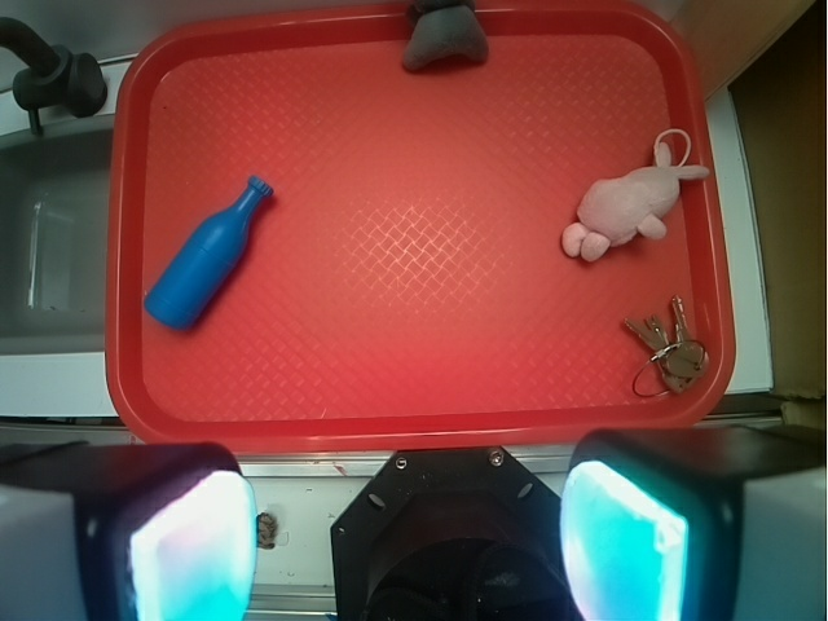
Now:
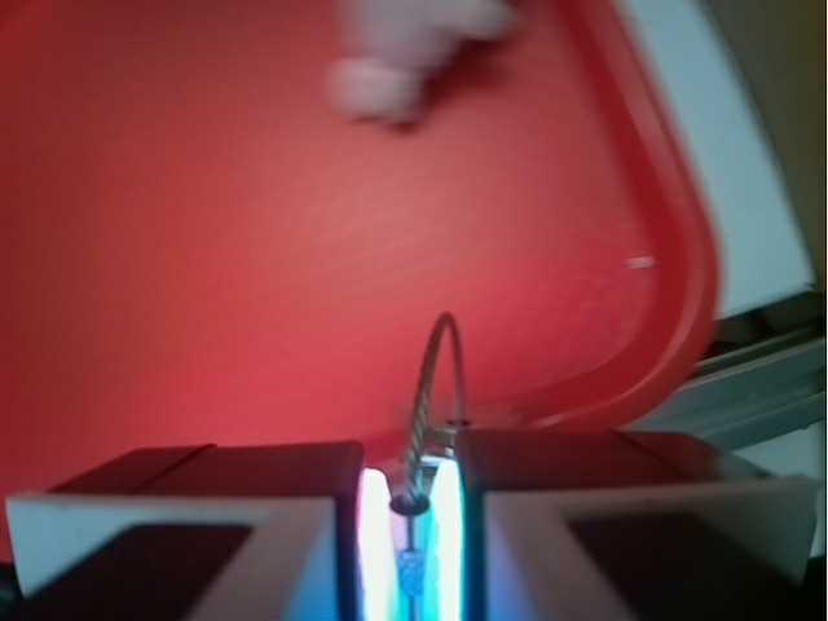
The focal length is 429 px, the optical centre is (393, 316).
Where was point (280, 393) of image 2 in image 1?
[486, 371]
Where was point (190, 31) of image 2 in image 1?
[499, 143]
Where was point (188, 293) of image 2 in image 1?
[451, 293]
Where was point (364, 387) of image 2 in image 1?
[537, 383]
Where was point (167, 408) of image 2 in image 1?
[412, 357]
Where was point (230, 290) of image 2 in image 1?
[477, 301]
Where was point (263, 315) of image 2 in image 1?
[492, 322]
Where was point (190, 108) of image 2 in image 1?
[487, 188]
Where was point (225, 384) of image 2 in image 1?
[455, 355]
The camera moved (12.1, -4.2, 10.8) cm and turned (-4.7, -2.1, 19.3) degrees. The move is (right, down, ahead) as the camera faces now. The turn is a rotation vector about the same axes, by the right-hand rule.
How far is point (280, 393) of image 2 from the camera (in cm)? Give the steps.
Match in image 1: (486, 371)
Lens distortion: small
Without the rotation = (486, 371) rotated by (4.7, 2.1, -19.3) degrees = (509, 300)
Disparity in x = 509 - 280 = 229 px
Pixels from centre = 509 - 393 = 116 px
Depth = (focal length × move right - pixels from centre × move ahead) / disparity = (429 × 12.1 - 116 × 10.8) / 229 = (5190.9 - 1252.8) / 229 = 3938.1 / 229 = 17.2 cm
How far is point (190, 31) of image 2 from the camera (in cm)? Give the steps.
Match in image 1: (499, 143)
Lens distortion: too large to triangulate
Estimated depth ≈ 16.9 cm
